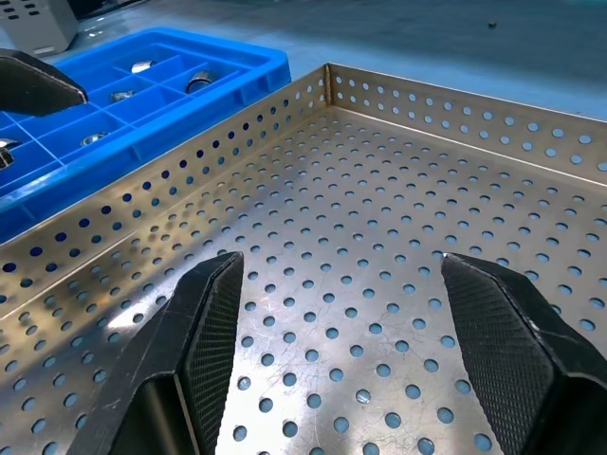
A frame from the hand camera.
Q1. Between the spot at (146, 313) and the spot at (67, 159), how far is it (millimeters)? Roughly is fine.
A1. 138

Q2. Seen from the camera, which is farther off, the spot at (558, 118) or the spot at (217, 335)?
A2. spot at (558, 118)

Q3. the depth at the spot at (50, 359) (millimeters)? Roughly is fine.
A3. 189

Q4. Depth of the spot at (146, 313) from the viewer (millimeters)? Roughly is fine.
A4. 203

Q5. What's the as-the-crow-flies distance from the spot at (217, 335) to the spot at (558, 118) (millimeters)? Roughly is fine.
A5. 248

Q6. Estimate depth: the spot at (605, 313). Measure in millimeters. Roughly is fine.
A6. 163

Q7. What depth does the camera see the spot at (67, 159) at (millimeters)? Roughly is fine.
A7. 262

